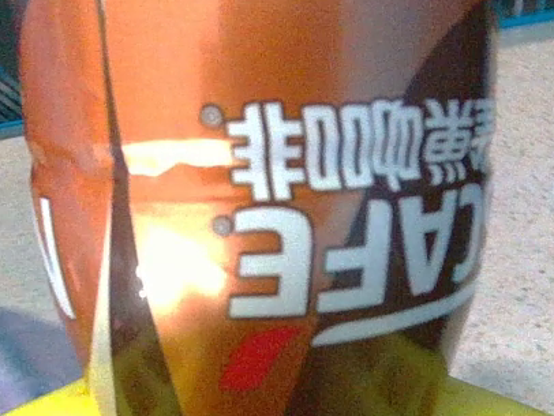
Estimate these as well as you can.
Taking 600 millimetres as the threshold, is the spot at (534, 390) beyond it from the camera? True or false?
False
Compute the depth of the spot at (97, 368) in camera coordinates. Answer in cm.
6.0 centimetres or so.
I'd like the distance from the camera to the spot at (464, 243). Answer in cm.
Depth: 6.2 centimetres.
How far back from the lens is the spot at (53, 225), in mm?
Depth: 63 millimetres.
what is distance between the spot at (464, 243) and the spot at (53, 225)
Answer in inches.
~1.9 inches
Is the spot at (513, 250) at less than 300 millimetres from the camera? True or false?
False
